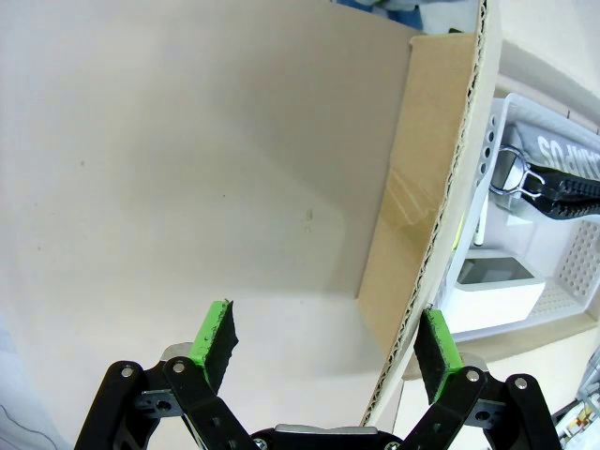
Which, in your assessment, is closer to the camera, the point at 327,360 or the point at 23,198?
the point at 23,198

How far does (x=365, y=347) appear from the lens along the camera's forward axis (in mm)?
370

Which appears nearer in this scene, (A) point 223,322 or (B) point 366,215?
(A) point 223,322

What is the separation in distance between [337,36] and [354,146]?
0.292ft

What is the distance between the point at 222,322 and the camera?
131mm

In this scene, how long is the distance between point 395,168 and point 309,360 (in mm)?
228

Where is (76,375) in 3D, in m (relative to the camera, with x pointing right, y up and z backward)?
(-0.265, -0.172, -0.316)

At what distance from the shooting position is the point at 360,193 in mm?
285

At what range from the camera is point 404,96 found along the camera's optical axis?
252mm

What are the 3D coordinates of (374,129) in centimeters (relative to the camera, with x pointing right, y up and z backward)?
(6.0, 8.1, -26.2)

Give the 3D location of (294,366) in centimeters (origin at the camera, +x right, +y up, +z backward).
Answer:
(-0.6, -15.2, -36.1)

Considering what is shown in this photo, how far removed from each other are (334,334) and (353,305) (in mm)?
41

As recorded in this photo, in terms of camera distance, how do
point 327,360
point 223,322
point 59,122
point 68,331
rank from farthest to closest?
1. point 327,360
2. point 68,331
3. point 59,122
4. point 223,322

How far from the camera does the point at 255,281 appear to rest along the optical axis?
0.303 metres

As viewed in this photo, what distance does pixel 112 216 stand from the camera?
0.821 ft

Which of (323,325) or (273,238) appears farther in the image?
(323,325)

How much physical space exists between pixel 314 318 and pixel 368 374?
131 millimetres

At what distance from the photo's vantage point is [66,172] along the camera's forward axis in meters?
0.226

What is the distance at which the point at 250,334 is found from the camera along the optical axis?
1.079ft

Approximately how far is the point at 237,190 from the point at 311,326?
16.2 cm

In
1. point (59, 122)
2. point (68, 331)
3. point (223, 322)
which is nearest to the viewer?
point (223, 322)

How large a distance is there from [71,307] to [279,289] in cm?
21.1

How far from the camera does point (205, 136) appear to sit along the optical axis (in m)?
0.240
